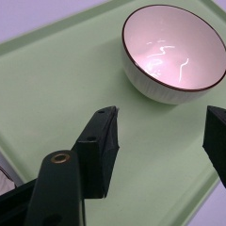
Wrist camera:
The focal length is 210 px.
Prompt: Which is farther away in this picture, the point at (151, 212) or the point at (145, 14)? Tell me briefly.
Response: the point at (145, 14)

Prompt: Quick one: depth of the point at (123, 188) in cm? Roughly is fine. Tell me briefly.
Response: 20 centimeters from the camera.

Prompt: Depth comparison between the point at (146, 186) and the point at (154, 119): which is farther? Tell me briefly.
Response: The point at (154, 119) is further.

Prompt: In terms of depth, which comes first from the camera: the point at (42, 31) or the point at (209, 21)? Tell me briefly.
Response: The point at (42, 31) is closer.

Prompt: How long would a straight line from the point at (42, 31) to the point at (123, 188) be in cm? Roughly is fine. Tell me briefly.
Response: approx 21 centimeters

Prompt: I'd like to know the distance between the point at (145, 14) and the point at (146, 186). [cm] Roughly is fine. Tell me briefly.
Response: About 18 centimeters apart.

